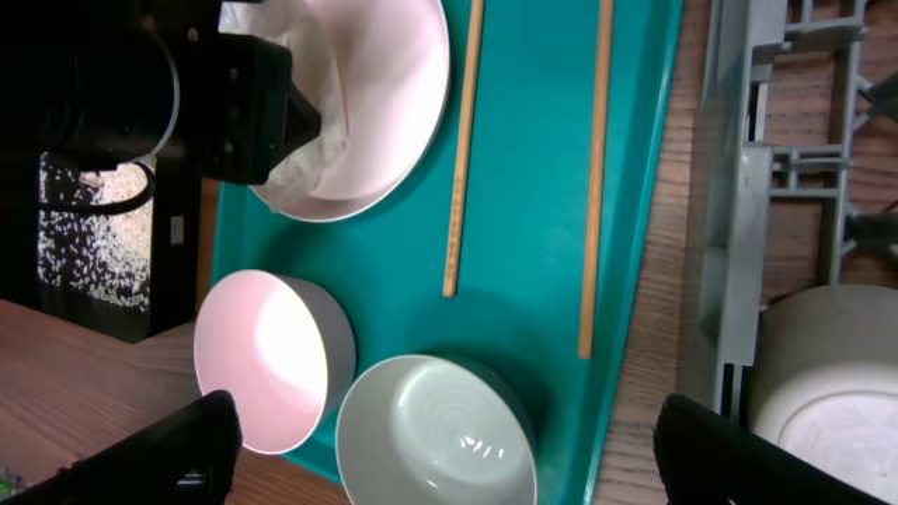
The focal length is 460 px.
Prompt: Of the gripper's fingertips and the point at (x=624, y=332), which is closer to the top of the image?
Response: The point at (x=624, y=332) is nearer the top of the image than the gripper's fingertips.

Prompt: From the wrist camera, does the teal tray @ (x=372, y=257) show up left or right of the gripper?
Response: Left, that's it.

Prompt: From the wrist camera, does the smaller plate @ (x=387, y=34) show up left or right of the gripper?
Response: Left, that's it.

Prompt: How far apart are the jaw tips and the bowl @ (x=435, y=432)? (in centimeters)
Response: I estimate 21.0cm.

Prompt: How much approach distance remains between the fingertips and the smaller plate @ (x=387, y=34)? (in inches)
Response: Close to 9.9in.

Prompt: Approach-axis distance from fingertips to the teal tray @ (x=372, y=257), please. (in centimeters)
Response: 20.6cm from the fingertips.

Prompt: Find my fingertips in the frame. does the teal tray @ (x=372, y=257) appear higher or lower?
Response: In the frame, the teal tray @ (x=372, y=257) appears higher than the fingertips.

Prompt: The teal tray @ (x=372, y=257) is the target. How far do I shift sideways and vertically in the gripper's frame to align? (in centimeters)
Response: It's 5.0cm to the left and 6.1cm down in the gripper's frame.

